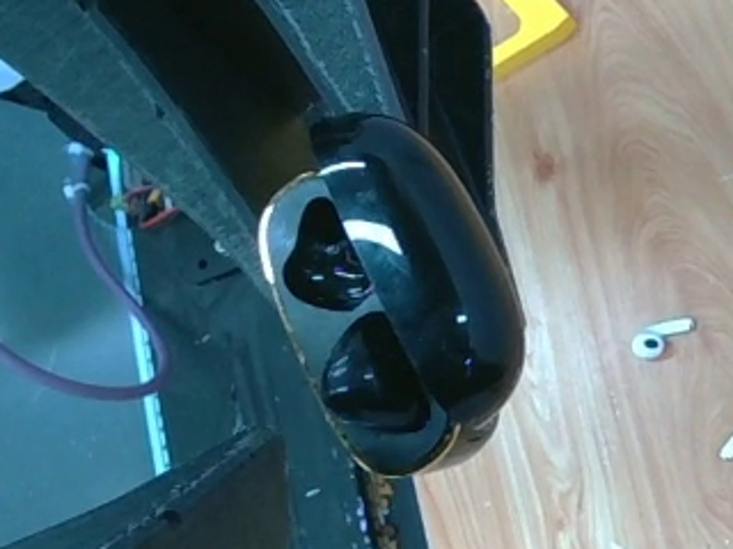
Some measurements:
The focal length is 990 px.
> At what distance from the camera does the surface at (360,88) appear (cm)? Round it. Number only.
17
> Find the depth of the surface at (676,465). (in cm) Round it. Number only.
45
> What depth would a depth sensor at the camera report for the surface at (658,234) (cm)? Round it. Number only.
48
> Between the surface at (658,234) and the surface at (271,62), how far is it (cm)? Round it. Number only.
31
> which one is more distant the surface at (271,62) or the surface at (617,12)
surface at (617,12)
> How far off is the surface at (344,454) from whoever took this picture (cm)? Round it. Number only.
55
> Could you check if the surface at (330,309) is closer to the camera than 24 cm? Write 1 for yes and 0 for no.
1
